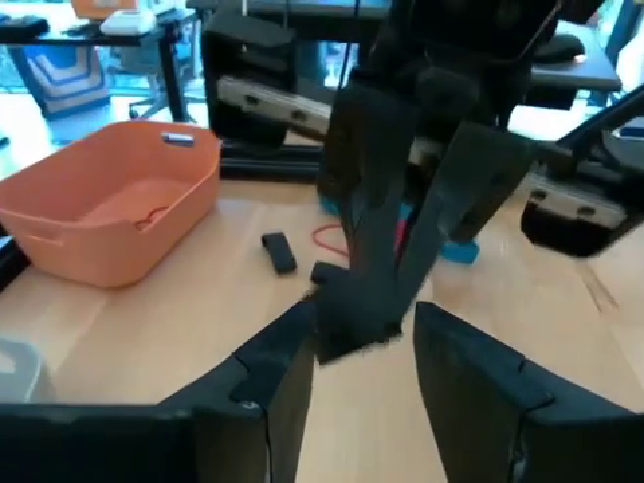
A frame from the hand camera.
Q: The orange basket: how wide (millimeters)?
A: I'd say 206 mm.
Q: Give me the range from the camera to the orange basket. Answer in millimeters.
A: 479 mm from the camera.
